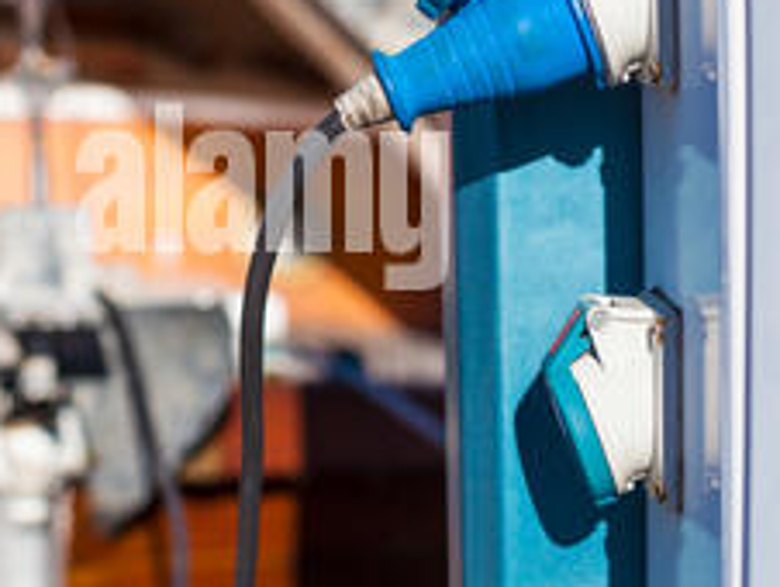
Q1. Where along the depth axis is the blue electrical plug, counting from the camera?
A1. 105.9 centimetres.

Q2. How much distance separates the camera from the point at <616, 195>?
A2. 114.1 centimetres.

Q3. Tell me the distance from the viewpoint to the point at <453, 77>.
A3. 106.8 centimetres.

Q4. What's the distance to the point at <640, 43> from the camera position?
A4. 105.3 centimetres.

